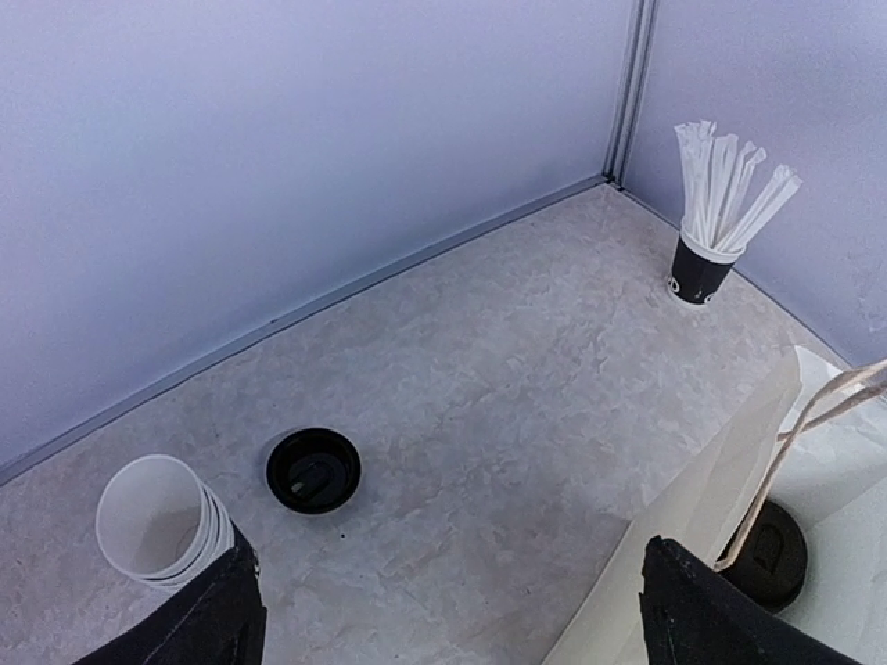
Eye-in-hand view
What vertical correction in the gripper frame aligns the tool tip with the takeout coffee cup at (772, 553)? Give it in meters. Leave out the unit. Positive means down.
+0.148
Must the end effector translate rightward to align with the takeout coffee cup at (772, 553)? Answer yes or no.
Yes.
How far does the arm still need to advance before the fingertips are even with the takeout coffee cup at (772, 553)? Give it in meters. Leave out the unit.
0.094
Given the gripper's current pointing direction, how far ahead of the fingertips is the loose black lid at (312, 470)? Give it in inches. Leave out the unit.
11.3
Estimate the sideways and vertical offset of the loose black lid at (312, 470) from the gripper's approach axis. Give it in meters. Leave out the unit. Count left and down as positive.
+0.129, +0.232
